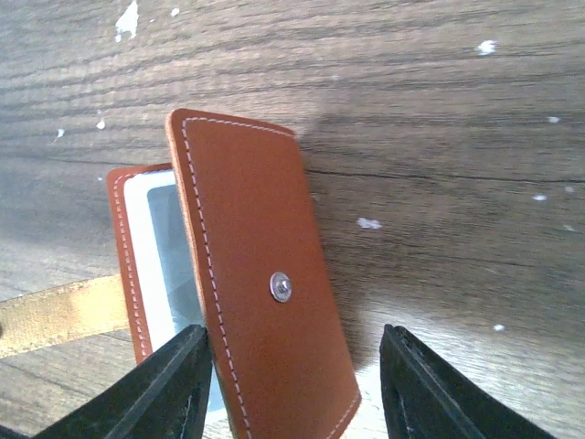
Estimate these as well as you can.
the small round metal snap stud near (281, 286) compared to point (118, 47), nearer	the small round metal snap stud near (281, 286)
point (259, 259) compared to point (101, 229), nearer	point (259, 259)
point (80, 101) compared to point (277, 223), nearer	point (277, 223)
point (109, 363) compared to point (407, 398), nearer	point (407, 398)
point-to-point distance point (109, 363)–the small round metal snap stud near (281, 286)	5.9 inches
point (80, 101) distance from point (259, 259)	6.7 inches
